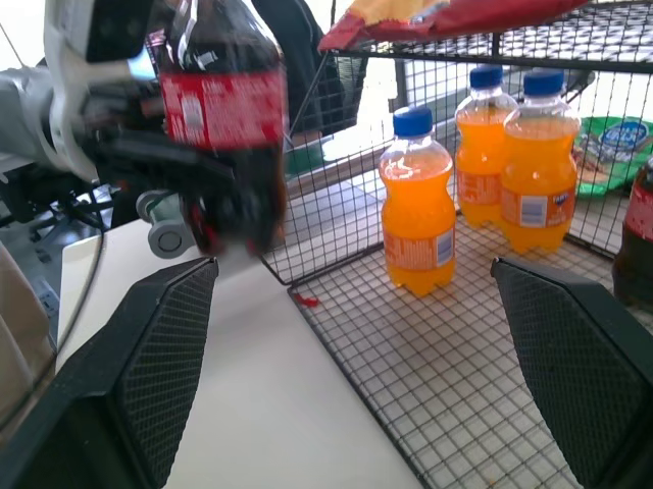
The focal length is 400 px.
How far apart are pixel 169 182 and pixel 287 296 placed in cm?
21.3

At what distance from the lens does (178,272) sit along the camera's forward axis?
0.081 m

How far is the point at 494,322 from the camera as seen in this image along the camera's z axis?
0.328m

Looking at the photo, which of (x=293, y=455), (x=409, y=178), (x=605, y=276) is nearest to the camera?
(x=293, y=455)

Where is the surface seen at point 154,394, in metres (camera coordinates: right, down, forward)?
(-0.027, 0.025, 0.064)

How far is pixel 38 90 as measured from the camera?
23.2cm

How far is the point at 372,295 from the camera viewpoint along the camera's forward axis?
1.252 ft

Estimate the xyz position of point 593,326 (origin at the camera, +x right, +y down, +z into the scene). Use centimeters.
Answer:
(4.4, 1.4, 6.5)

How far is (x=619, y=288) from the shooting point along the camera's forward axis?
30.5cm

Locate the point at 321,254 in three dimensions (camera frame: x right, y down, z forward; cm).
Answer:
(0.0, 1.3, 45.2)

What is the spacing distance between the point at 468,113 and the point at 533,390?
0.351 m

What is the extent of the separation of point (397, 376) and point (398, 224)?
0.119 metres

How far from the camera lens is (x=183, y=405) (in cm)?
7.5

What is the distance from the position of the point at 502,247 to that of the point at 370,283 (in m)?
0.137

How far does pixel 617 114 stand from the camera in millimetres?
567

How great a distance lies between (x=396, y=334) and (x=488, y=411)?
0.092 m

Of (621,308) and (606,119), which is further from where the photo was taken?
(606,119)

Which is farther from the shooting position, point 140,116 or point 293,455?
point 293,455

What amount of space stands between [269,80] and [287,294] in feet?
0.799

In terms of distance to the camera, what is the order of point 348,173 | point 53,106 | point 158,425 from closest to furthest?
1. point 158,425
2. point 53,106
3. point 348,173

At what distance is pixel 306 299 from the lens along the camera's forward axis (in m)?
0.387

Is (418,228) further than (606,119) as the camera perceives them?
No

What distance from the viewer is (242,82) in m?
0.193
